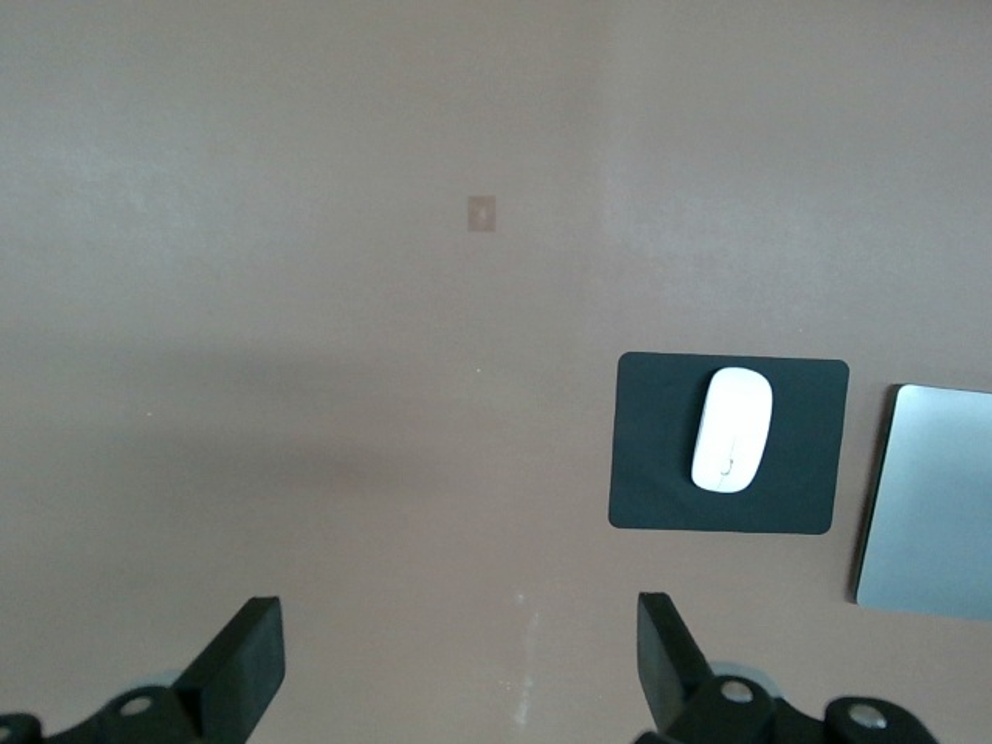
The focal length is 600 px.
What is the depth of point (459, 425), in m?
0.540
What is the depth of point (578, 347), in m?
0.530
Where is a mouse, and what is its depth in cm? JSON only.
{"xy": [730, 431], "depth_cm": 52.6}
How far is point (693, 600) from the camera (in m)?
0.567
